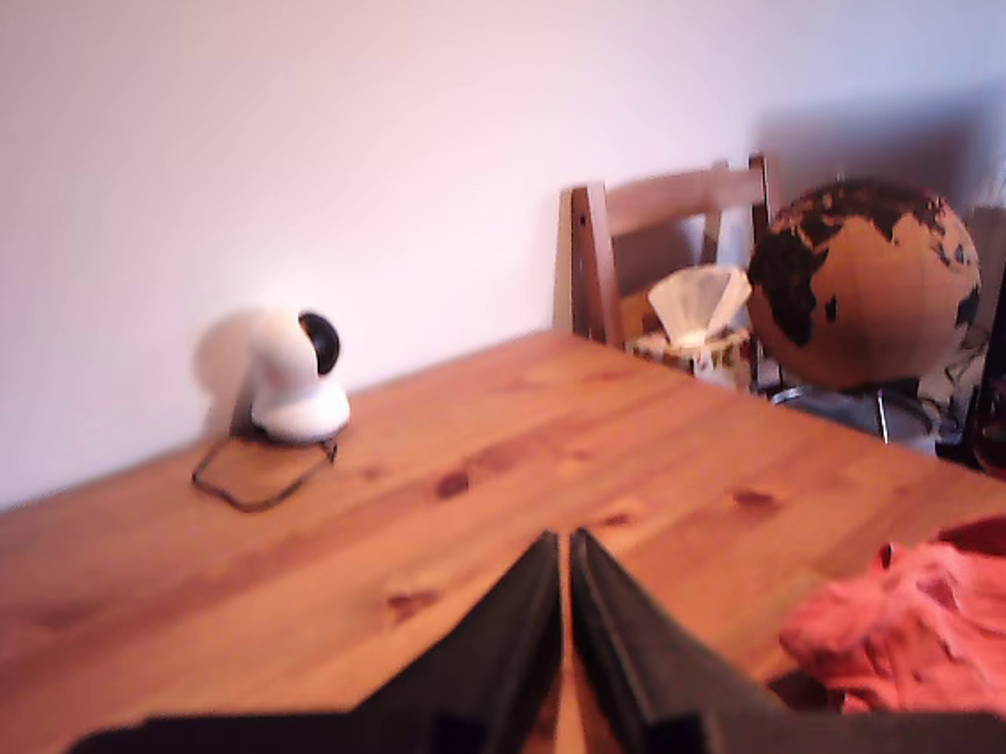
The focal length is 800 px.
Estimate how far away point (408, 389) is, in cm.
85.5
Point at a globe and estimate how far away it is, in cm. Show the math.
Location: (863, 282)
Opposite edges: (863, 178), (863, 389)
Span in pixels = 389 − 178 = 211 px
Real span ≈ 24.9 cm
Distance = focal length × real span / span in pixels = 800 × 24.9 / 211 = 94.4 cm
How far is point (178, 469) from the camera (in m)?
0.705
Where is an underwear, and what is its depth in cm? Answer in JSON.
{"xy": [950, 630], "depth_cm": 41.7}
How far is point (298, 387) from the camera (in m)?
0.724
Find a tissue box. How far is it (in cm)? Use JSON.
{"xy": [698, 327], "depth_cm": 104.7}
